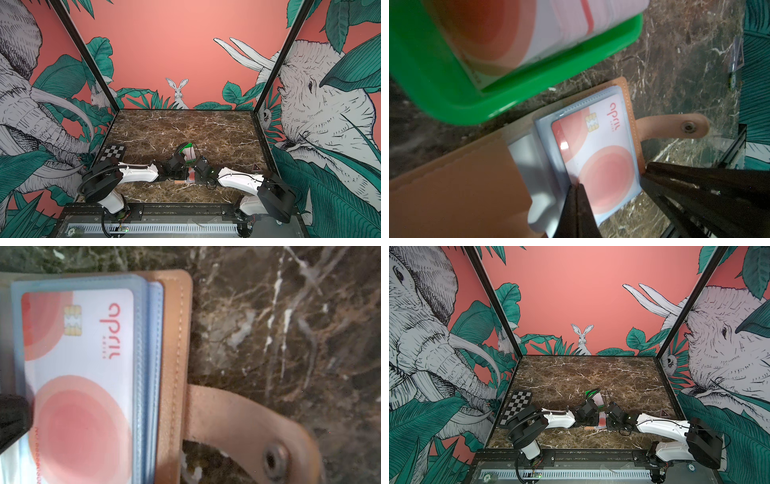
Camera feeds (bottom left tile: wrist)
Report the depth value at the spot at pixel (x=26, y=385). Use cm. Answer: Roughly 9.1 cm.
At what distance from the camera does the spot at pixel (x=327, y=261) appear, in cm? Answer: Roughly 10.1 cm.
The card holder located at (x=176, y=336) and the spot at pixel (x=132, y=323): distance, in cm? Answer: Roughly 1.8 cm.
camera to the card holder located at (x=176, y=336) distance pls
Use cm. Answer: Roughly 9.2 cm.
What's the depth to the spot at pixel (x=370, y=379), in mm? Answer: Roughly 105 mm.
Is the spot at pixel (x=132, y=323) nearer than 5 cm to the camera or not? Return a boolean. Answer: False
